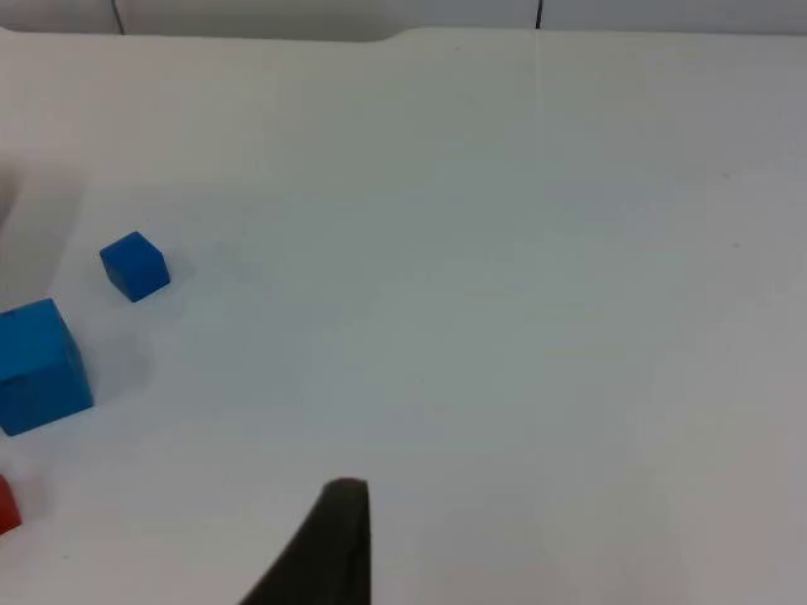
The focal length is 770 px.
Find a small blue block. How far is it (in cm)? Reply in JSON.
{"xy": [135, 267], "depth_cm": 49.8}
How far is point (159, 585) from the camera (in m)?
0.393
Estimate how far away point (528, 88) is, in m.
0.671
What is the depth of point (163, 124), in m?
0.638
